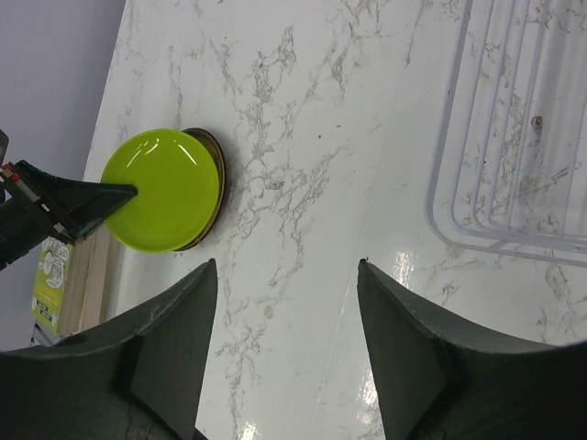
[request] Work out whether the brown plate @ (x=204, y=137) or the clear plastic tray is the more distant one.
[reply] The brown plate is more distant.
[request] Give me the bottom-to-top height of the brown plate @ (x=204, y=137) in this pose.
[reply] It stands 25 millimetres high.
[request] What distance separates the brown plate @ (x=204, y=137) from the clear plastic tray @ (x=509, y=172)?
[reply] About 327 millimetres apart.
